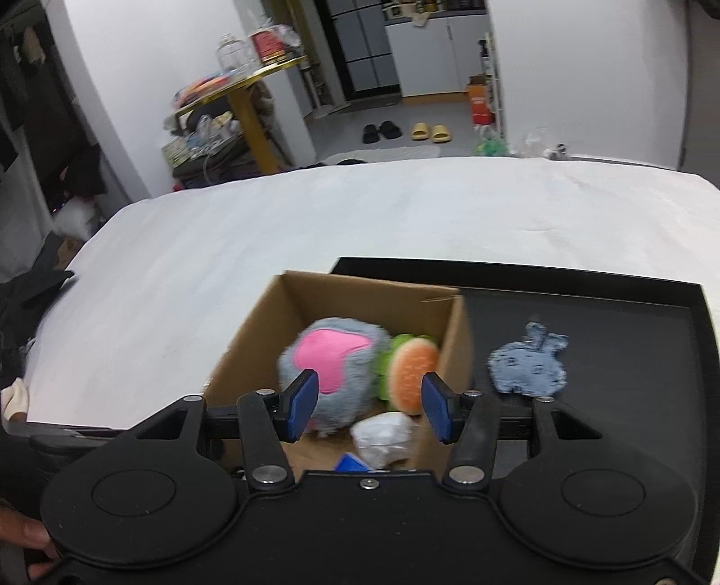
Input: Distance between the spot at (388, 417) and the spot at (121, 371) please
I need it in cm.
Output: Approx. 44.6 centimetres
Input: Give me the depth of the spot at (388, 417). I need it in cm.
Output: Approx. 22.7 centimetres
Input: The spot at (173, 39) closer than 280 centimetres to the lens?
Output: Yes
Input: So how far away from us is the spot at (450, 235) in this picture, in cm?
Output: Approx. 44.2 centimetres
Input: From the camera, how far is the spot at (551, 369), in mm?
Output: Approx. 243 millimetres
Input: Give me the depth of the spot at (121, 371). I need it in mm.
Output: Approx. 414 millimetres
